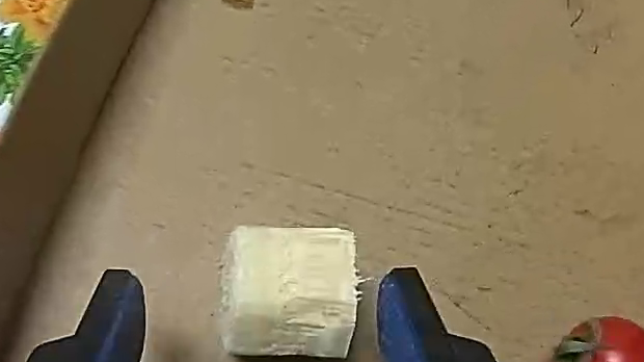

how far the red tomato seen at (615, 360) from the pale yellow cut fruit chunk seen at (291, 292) 0.079 m
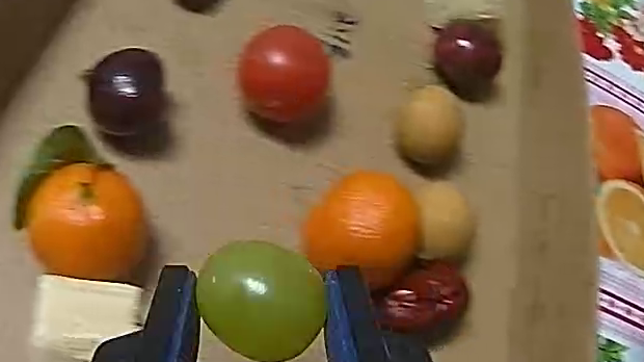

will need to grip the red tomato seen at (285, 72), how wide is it 0.030 m
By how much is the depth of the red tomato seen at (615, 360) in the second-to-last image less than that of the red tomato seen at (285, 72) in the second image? 0.082 m
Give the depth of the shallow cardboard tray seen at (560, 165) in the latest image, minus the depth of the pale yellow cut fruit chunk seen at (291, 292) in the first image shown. 0.096 m
